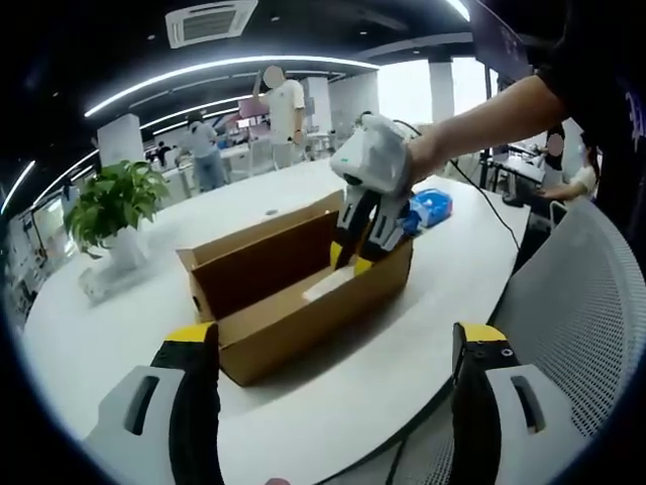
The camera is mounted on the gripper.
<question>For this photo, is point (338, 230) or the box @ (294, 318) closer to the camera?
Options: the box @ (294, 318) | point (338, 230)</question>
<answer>the box @ (294, 318)</answer>
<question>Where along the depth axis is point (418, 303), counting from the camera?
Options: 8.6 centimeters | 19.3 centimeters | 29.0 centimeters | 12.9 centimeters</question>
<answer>29.0 centimeters</answer>
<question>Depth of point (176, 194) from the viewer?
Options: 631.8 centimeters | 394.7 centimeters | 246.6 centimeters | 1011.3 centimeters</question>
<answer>246.6 centimeters</answer>
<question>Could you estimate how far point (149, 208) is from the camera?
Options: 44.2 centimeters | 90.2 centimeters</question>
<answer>44.2 centimeters</answer>
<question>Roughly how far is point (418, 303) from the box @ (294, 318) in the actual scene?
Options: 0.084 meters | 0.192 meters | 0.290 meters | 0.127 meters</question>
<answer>0.192 meters</answer>
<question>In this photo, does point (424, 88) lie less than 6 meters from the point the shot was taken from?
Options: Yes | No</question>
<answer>Yes</answer>
